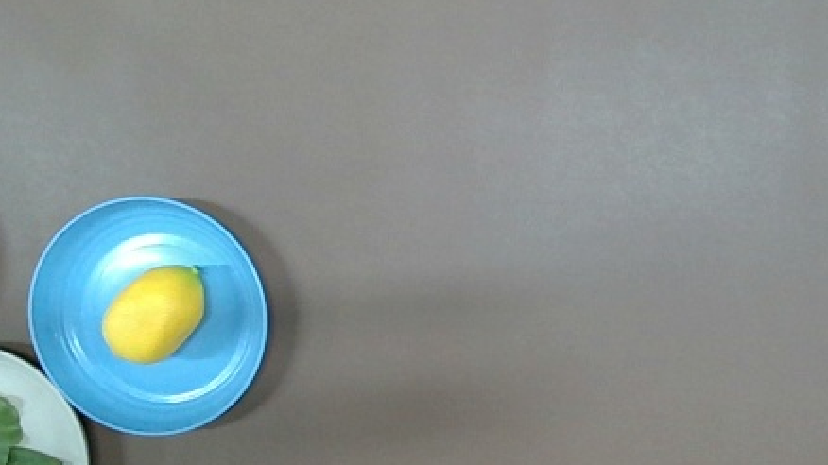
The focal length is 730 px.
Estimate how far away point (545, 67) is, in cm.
59.5
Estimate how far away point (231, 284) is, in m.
0.61
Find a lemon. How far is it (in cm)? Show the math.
Location: (152, 318)
Opposite edges: (115, 353), (197, 272)
Span in pixels = √((197 - 115)² + (353 - 272)²) = 115 px
True span ≈ 8.6 cm
Distance = focal length · true span / span in pixels = 730 · 8.6 / 115 = 54.6 cm
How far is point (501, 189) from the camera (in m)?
0.61
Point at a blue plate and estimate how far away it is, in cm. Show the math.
Location: (125, 237)
Opposite edges: (29, 315), (267, 315)
Span in pixels = 267 - 29 = 238 px
True span ≈ 19.6 cm
Distance = focal length · true span / span in pixels = 730 · 19.6 / 238 = 60.1 cm
